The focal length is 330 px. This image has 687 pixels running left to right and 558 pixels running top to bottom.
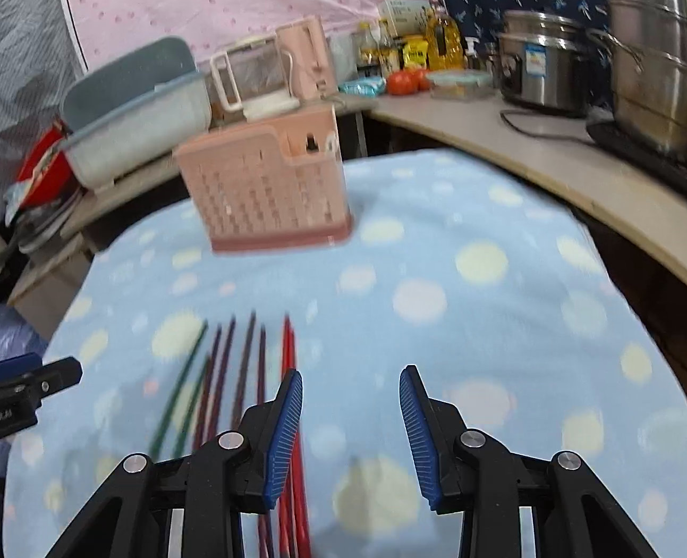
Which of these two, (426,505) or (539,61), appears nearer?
(426,505)

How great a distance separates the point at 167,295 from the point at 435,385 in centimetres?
32.2

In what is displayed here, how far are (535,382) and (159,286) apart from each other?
0.426 metres

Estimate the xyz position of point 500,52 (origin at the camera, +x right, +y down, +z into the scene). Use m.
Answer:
(0.382, -0.571, 0.608)

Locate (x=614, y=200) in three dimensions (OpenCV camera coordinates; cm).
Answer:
(35.4, -11.0, 31.6)

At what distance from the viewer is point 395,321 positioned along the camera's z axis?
0.275m

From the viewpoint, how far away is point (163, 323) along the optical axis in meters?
0.326

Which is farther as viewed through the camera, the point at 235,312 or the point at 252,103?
the point at 252,103

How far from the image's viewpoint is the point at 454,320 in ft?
0.865

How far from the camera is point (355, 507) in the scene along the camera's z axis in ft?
0.542

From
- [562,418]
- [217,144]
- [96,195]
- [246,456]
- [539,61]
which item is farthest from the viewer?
[96,195]

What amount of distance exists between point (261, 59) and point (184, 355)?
0.926m

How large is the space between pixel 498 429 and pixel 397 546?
0.333 feet

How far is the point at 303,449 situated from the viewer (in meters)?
0.201

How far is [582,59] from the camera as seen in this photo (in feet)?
1.531

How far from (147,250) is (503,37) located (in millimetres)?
889

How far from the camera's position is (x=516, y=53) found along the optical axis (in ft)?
1.830

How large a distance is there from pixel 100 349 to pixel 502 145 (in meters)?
0.656

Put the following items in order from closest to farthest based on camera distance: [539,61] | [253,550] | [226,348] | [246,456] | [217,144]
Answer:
[246,456] → [253,550] → [226,348] → [217,144] → [539,61]

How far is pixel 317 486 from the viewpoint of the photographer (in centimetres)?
17.9

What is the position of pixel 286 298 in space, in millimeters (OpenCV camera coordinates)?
(-56, 19, 322)

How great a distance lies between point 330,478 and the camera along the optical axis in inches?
7.20

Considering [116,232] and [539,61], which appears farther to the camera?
[116,232]
